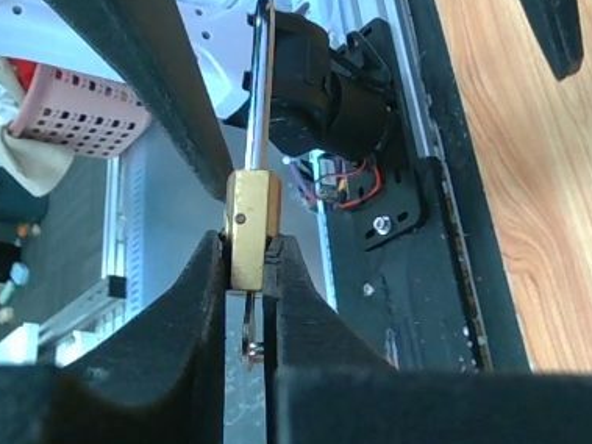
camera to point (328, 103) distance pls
approx. 18.9 in
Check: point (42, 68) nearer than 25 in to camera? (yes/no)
no
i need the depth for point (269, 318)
approx. 3.9 in
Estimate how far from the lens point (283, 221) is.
approx. 25.3 in
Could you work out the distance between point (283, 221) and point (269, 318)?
approx. 21.4 in
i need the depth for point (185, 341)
approx. 3.4 in
